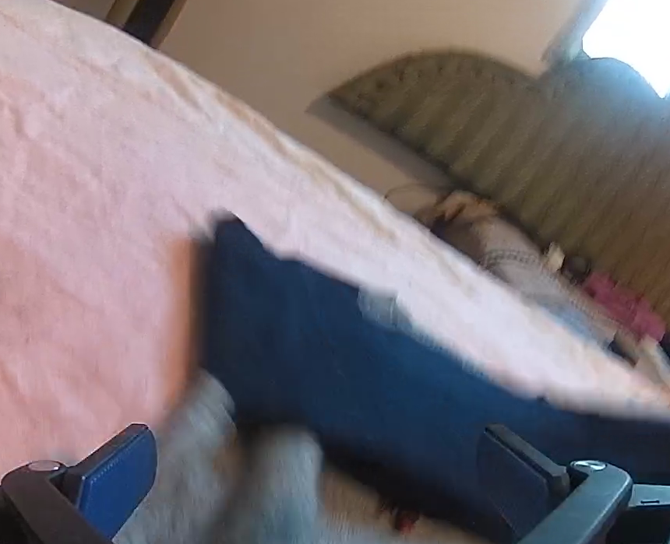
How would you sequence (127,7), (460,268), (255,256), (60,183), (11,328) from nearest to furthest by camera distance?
1. (11,328)
2. (60,183)
3. (255,256)
4. (460,268)
5. (127,7)

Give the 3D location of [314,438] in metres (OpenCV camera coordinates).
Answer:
(-0.008, 0.064, 0.218)

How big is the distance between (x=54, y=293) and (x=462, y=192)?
1.328 metres

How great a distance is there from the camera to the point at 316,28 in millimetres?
1261

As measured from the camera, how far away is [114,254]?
0.244 meters

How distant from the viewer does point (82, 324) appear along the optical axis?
0.197 metres

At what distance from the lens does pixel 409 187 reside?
1434 mm

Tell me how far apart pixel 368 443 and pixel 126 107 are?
0.990 feet

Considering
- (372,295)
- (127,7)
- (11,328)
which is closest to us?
(11,328)

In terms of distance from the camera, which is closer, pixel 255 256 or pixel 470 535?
pixel 470 535

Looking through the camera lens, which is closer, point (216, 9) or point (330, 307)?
point (330, 307)

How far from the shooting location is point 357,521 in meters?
0.201

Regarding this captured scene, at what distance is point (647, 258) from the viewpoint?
1.564m

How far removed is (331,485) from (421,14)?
1.279 m

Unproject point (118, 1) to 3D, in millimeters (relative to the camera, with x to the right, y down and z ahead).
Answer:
(-424, -541, 1014)

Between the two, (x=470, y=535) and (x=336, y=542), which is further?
(x=470, y=535)

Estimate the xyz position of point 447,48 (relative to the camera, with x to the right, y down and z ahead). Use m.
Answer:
(0.270, -0.534, 1.311)

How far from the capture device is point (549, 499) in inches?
3.97

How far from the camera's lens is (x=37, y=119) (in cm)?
29.4

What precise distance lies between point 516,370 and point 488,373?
2.43 inches

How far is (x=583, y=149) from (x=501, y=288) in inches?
36.62

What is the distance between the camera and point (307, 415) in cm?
22.9

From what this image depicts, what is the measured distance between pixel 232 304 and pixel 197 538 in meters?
0.131
